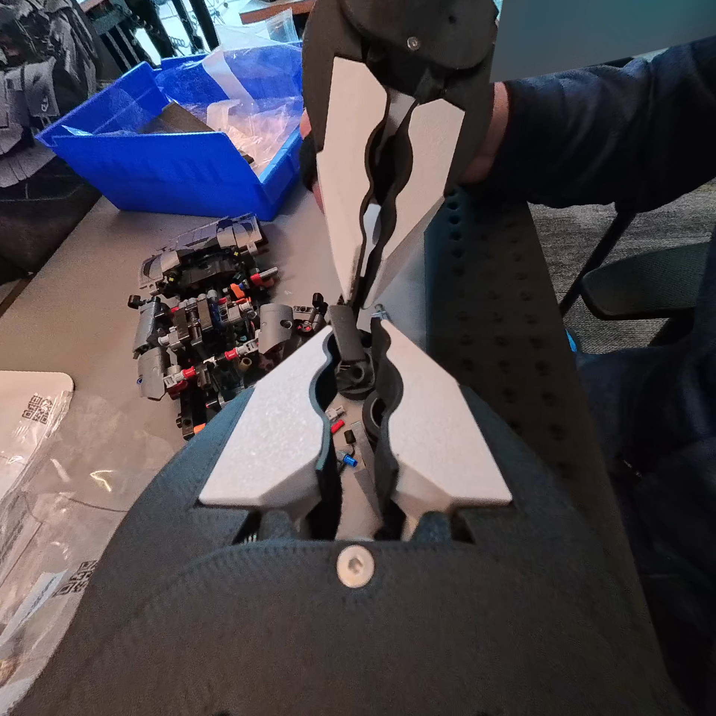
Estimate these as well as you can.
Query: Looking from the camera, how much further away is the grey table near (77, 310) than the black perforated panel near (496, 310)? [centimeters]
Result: Looks like 11.4cm.
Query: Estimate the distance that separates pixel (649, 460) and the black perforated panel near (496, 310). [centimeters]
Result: They're about 18.6cm apart.
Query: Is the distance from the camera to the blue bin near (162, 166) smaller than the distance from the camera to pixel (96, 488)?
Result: no
